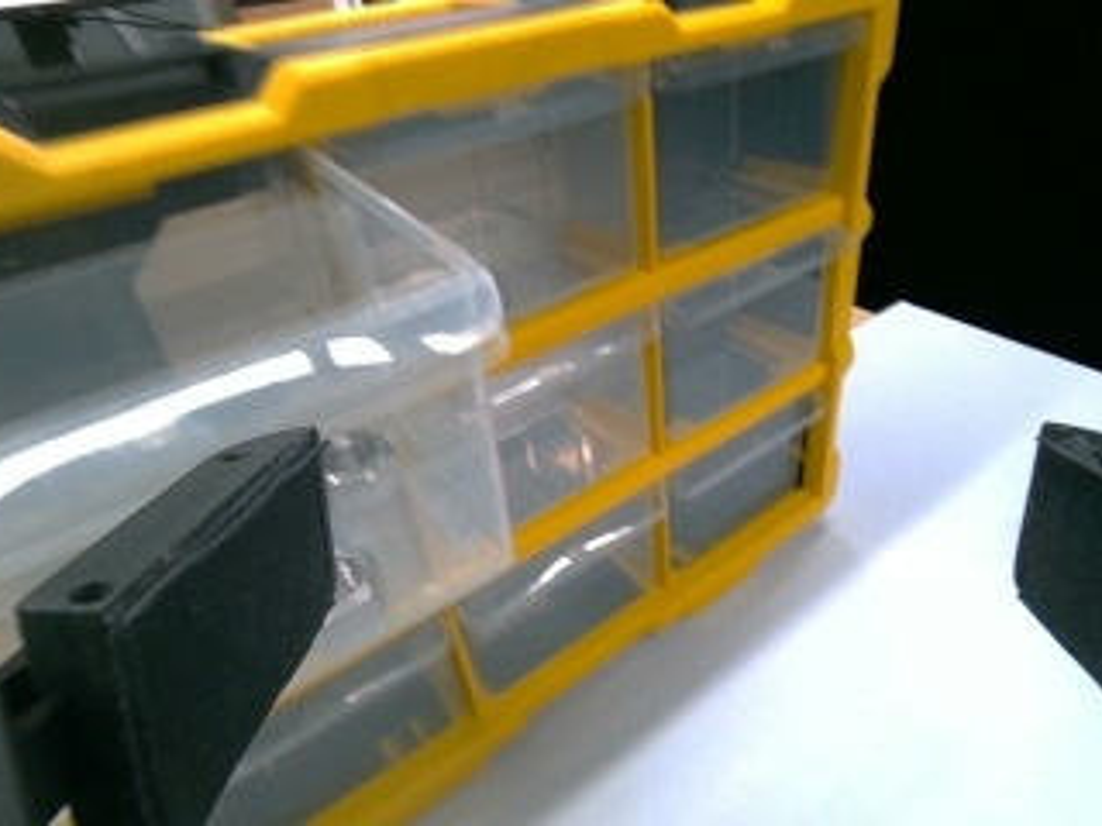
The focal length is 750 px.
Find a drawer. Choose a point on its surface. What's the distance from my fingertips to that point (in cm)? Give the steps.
Where the fingertips would meet: pixel (661, 462), depth ≈ 11.4 cm
Drawer: pixel (549, 604), depth ≈ 36.3 cm
Forward = object depth - fingertip depth = 36.3 - 11.4 = 24.9 cm
Right of the fingertips ≈ -3.3 cm
Down from the fingertips ≈ 8.5 cm
Straight-line distance = √(forward² + right² + down²) = √(24.9² + (-3.3)² + 8.5²) = 26.5 cm
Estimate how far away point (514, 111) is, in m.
0.230
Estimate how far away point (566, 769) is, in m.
0.360
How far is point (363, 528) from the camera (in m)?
0.155
